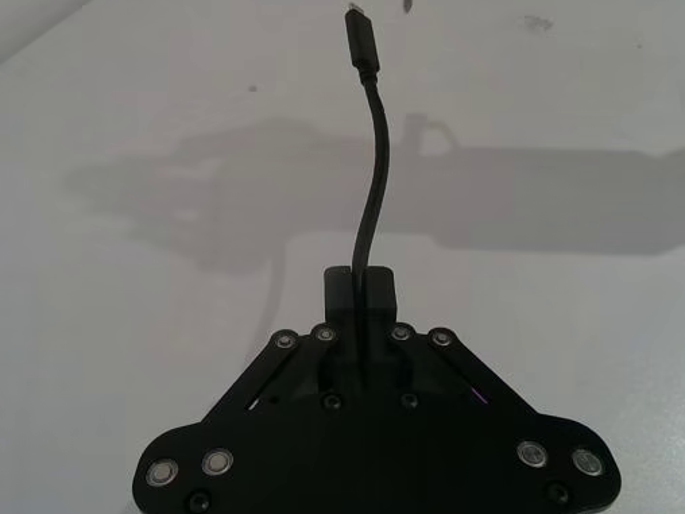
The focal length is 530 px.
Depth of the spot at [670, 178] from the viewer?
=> Estimated at 0.279 m.
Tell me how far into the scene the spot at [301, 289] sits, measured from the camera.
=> Roughly 0.271 m from the viewpoint.
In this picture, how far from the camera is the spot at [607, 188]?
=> The spot at [607, 188] sits about 0.280 m away.
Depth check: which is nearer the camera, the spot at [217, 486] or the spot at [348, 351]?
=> The spot at [217, 486] is nearer.
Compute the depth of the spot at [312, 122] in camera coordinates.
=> Looks like 0.333 m.
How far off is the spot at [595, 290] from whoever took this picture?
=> It's roughly 0.250 m from the lens.
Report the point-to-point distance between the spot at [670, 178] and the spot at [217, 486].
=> About 0.279 m apart.
